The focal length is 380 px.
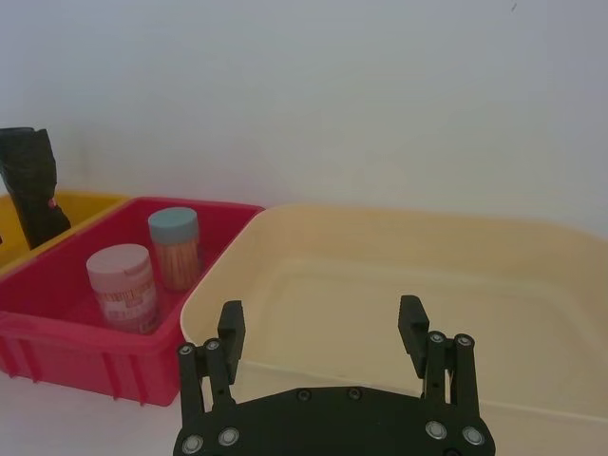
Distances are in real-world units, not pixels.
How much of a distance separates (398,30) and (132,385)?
38.6cm

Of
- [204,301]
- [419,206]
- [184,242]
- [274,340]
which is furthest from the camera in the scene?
[419,206]

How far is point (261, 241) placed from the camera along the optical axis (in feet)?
1.378

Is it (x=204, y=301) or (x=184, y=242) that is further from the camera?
(x=184, y=242)

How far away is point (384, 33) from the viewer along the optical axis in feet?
1.192

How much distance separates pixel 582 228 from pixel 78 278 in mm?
541

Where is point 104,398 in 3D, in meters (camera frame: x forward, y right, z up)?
(0.291, -0.157, -0.134)

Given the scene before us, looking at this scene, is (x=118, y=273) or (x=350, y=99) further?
(x=350, y=99)

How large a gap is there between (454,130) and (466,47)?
78 mm

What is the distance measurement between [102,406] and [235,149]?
0.290 metres

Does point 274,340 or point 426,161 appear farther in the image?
point 426,161

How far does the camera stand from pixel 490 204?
1.347ft

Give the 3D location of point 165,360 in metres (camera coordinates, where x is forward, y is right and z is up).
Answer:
(0.261, -0.097, -0.093)

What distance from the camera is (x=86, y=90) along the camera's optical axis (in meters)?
0.454

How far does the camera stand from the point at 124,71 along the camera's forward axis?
43.4 cm

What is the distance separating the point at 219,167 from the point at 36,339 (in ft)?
0.867

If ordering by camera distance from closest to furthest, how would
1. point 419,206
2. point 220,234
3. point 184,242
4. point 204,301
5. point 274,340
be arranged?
1. point 204,301
2. point 274,340
3. point 184,242
4. point 419,206
5. point 220,234

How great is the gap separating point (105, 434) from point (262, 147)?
0.310 meters

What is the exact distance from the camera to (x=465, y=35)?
35.0 cm

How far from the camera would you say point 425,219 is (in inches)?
16.33

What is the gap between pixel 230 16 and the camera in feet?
1.265

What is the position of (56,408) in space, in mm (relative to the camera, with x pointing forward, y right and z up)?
(283, -189, -138)

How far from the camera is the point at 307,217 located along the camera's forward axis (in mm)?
440
